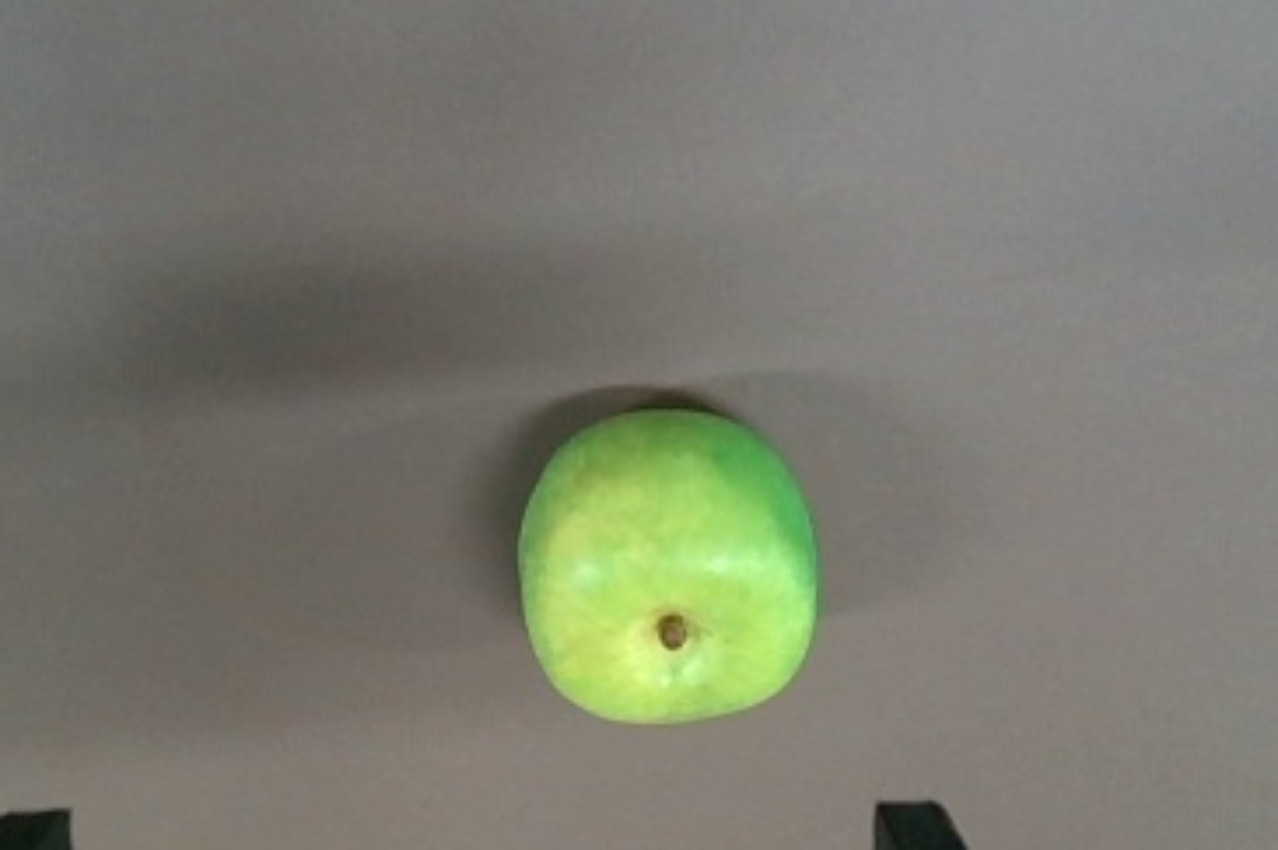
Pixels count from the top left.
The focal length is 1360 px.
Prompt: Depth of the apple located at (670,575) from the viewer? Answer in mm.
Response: I'd say 330 millimeters.

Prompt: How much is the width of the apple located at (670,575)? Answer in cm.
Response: Close to 7 centimeters.

